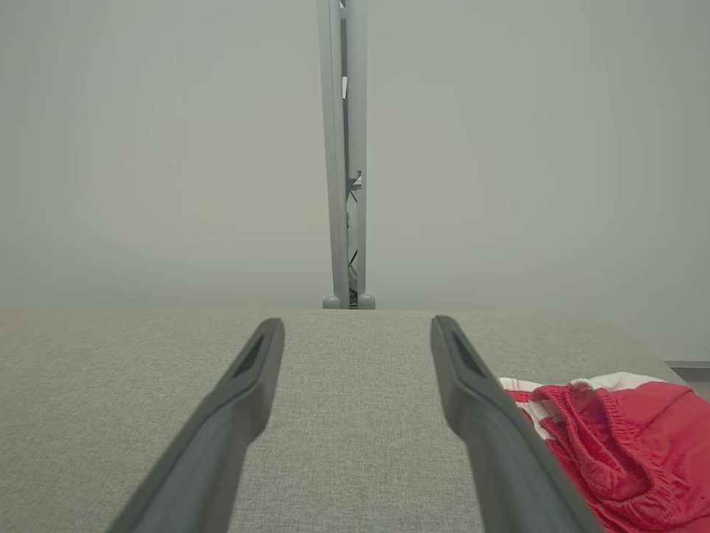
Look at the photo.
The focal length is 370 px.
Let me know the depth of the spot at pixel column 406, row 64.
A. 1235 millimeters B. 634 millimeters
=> B
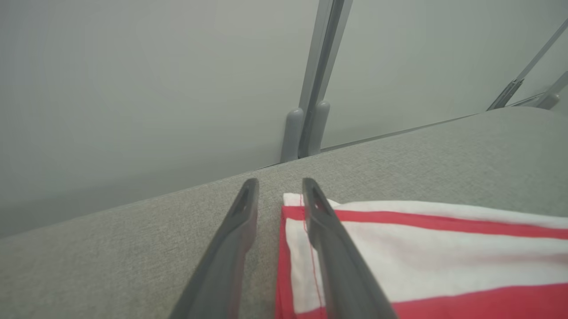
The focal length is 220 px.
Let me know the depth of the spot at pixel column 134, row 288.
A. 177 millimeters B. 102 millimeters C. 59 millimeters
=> B
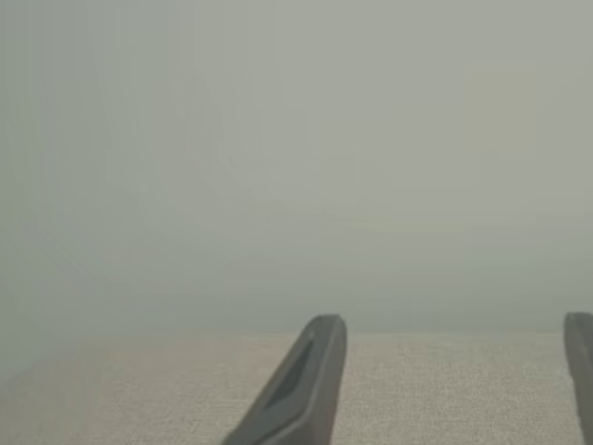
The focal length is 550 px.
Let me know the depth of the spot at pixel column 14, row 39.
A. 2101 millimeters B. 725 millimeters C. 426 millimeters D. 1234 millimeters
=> B
